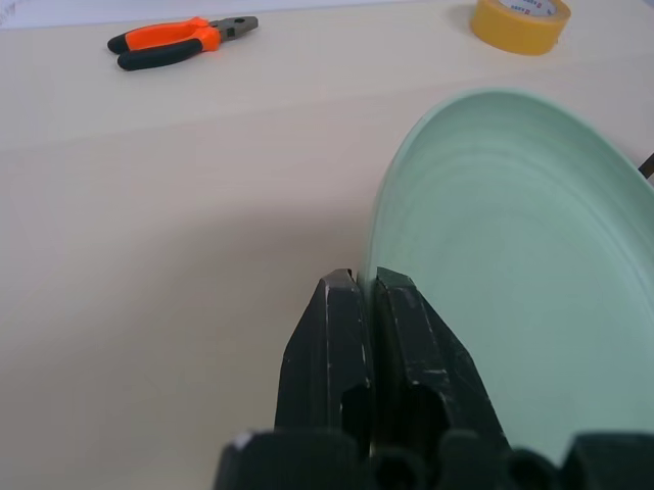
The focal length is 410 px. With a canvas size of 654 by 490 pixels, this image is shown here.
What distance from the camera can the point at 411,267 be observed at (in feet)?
0.410

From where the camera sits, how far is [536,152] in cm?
17.4

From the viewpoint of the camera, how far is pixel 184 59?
1.237ft

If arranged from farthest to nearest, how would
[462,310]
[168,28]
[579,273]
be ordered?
1. [168,28]
2. [579,273]
3. [462,310]

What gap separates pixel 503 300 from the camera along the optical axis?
14.4 cm

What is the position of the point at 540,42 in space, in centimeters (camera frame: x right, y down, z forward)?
(24.6, -23.9, 46.2)

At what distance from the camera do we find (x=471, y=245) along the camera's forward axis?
0.145 metres

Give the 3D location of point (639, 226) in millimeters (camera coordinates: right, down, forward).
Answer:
(145, -10, 186)

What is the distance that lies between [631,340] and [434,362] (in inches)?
6.06

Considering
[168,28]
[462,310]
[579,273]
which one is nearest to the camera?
[462,310]

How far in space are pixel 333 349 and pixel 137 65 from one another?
1.247 feet

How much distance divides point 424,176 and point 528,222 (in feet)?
0.196

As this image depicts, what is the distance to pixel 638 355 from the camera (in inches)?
6.62

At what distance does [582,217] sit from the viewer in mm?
181

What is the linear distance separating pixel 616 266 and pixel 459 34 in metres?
0.406

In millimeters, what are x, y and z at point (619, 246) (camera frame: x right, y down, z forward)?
(135, -1, 184)

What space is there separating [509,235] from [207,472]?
15.9 cm

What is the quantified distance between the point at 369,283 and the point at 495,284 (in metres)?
0.076

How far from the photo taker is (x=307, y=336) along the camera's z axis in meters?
0.072

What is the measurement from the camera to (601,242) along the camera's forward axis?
18.2 cm

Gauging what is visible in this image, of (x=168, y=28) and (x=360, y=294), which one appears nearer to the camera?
(x=360, y=294)

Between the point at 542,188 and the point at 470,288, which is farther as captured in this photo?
the point at 542,188

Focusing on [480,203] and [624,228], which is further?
[624,228]
